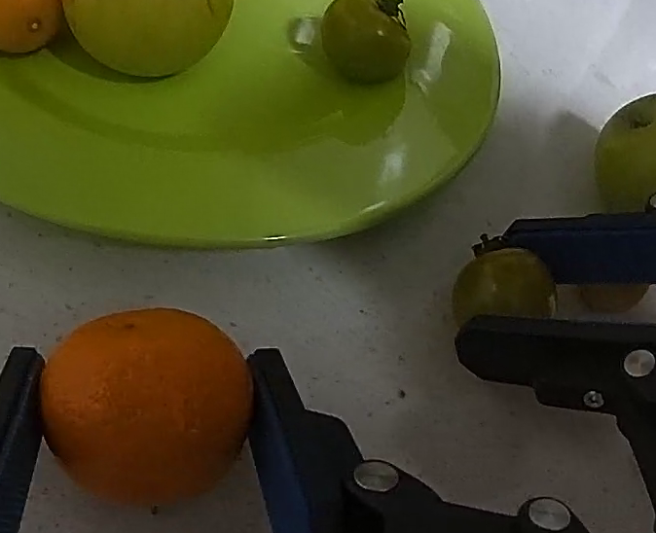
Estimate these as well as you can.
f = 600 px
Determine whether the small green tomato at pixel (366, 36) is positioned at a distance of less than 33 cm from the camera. Yes
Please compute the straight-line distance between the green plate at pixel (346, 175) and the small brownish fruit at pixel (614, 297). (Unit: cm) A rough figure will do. Approx. 10 cm
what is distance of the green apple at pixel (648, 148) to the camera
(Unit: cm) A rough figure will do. Approx. 18 cm
